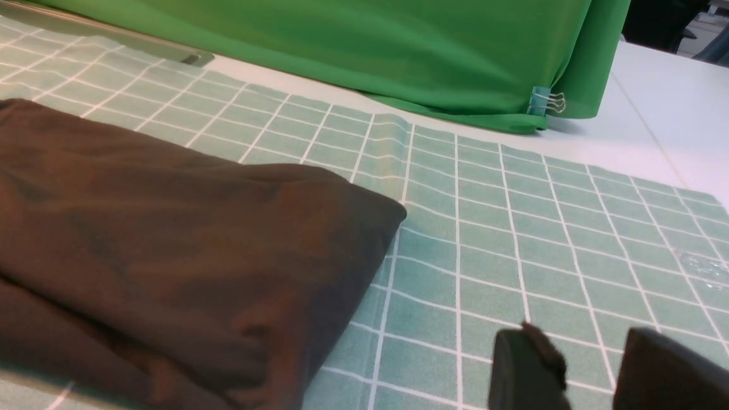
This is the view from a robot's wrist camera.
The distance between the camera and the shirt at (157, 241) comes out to 34.5 centimetres.
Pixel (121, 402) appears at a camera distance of 27.6 centimetres.
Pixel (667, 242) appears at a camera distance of 51.5 centimetres.
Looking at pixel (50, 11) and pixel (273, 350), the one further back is pixel (50, 11).
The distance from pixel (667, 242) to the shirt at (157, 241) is 42.8 centimetres.
